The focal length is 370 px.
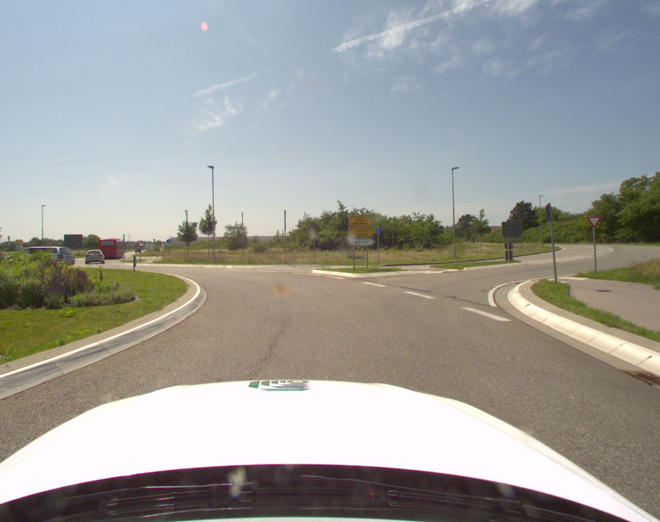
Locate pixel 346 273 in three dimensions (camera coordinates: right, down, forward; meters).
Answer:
(0.65, 0.55, 17.61)

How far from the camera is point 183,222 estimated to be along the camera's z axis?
4141 centimetres

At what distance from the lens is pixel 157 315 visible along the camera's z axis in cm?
671

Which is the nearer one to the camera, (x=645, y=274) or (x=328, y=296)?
(x=328, y=296)

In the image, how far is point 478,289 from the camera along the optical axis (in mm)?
13165

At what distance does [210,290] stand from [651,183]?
87.5 m

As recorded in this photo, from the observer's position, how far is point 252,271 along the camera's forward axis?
20.5 metres

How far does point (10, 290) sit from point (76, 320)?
2106 mm

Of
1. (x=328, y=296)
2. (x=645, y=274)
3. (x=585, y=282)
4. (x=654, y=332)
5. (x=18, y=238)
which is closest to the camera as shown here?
(x=654, y=332)

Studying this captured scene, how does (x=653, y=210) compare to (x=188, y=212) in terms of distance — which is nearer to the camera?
(x=188, y=212)

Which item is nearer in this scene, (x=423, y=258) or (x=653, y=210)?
(x=423, y=258)

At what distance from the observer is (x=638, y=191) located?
70564 millimetres

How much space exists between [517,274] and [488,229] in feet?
105

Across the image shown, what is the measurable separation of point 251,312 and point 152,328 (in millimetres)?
2379

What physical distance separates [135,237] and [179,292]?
1546 inches

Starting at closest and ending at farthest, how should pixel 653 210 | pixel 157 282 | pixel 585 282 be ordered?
1. pixel 157 282
2. pixel 585 282
3. pixel 653 210

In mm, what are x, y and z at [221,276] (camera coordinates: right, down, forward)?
(-5311, 719, 17195)

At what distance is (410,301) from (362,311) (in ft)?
6.63

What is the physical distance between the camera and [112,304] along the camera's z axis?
7411 millimetres

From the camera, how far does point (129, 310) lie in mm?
6971

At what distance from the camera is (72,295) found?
24.2 ft

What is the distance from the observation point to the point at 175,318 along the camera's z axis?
694 cm

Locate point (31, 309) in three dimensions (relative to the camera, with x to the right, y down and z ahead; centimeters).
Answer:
(-587, 96, 649)
